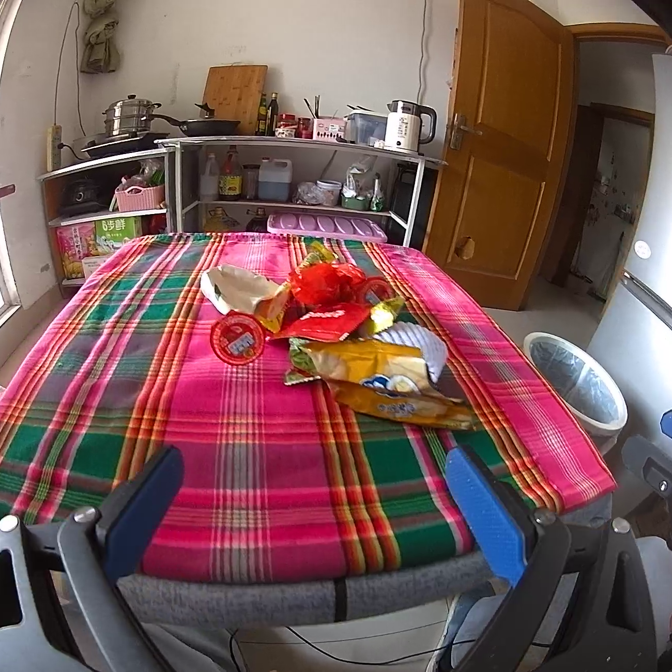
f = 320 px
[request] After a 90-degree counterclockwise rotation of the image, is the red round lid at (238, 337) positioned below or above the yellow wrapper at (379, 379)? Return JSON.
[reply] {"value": "below"}
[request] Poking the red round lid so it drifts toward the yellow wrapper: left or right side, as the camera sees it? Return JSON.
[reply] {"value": "left"}
